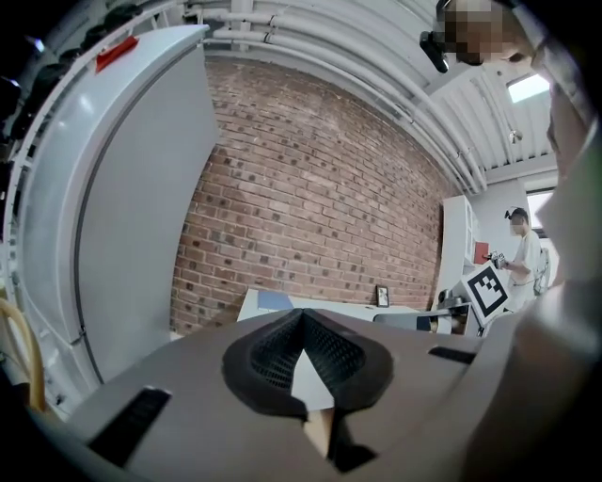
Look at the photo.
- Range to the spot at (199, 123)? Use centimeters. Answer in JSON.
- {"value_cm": 40.0}
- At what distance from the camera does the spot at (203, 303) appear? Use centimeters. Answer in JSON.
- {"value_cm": 63.6}
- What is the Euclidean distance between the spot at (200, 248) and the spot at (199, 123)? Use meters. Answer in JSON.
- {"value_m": 0.572}
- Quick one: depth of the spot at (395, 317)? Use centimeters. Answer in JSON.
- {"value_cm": 15.4}
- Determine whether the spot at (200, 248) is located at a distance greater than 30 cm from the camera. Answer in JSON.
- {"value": true}
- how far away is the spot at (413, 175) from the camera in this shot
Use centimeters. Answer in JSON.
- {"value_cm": 108.8}
